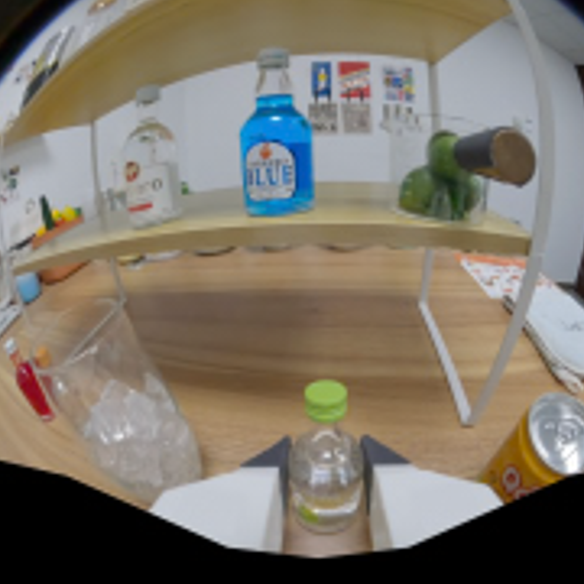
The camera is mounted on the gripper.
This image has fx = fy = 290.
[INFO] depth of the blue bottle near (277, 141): 12.5 cm
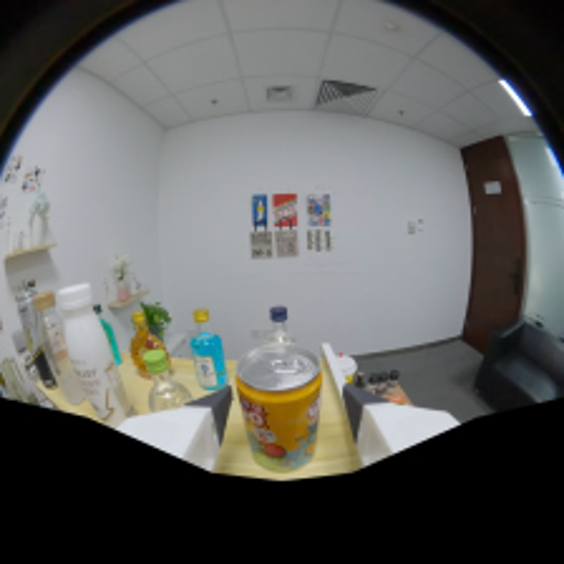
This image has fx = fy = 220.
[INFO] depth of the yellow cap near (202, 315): 22.7 cm
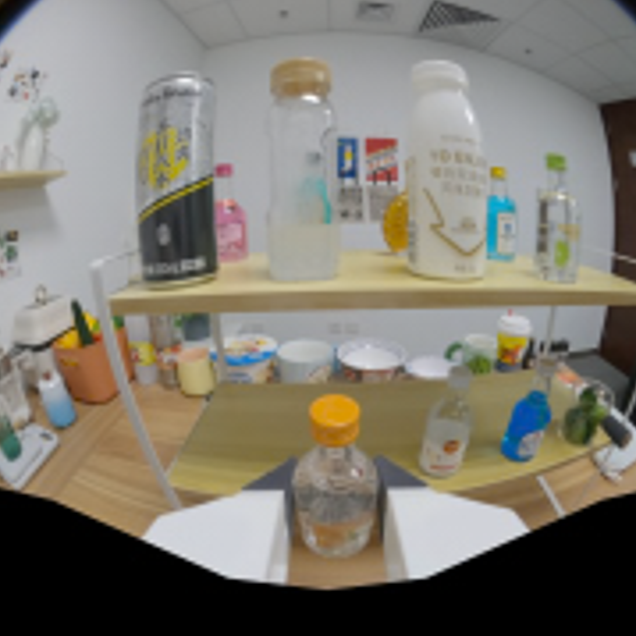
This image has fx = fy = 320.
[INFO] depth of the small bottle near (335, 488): 9.8 cm
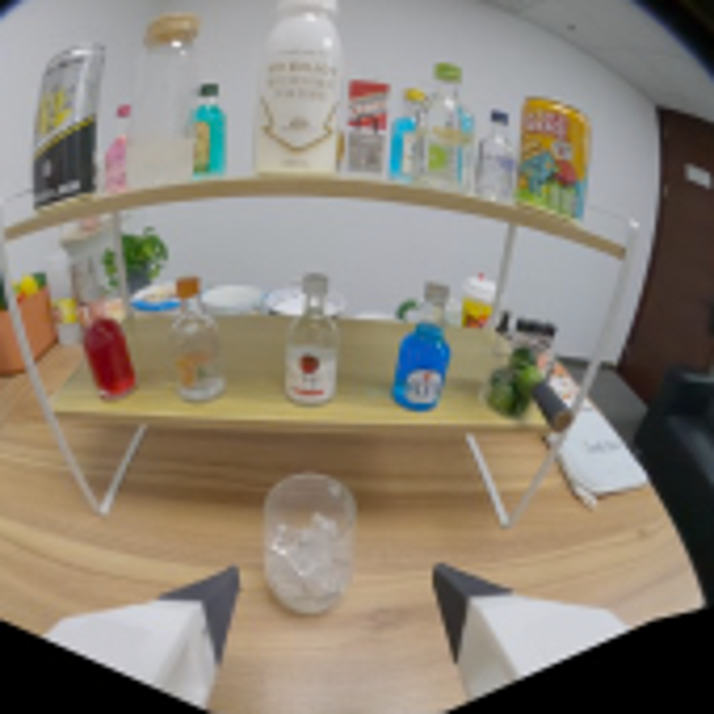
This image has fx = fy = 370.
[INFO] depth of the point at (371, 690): 20.5 cm
